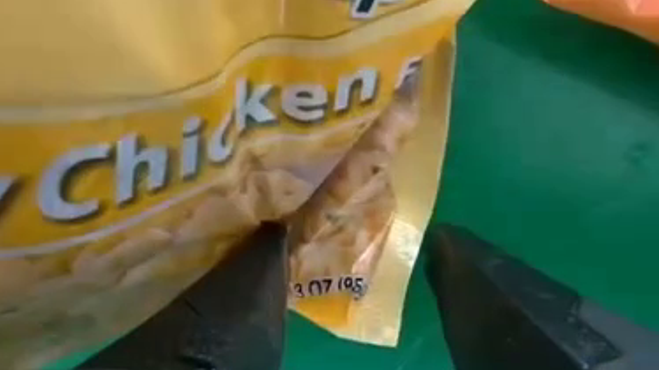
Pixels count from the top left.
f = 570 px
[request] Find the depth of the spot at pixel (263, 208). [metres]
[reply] Estimated at 0.096 m.
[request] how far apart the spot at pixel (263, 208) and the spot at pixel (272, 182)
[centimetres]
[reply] Best guess: 0.7 cm.
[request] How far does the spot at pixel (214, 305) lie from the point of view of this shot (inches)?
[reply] The spot at pixel (214, 305) sits about 2.9 in away.
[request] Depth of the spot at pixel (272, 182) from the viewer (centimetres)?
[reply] 9.2 cm from the camera.
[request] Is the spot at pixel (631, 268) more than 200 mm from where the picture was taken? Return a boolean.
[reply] false
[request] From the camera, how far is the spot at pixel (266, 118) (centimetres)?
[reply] Looks like 8.2 cm.
